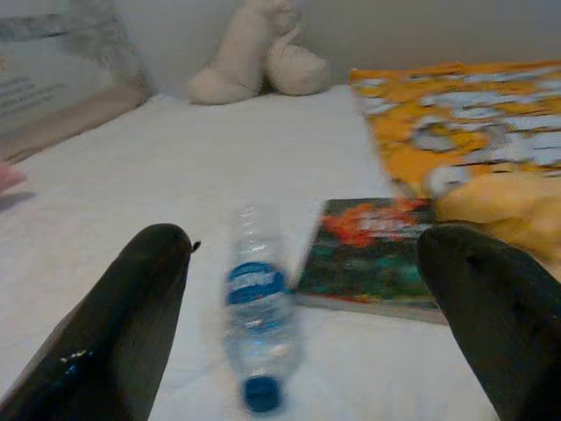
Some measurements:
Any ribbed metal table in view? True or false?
false
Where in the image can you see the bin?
not in this picture
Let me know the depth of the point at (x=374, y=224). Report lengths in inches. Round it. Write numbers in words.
seventeen inches
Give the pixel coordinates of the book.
(x=372, y=253)
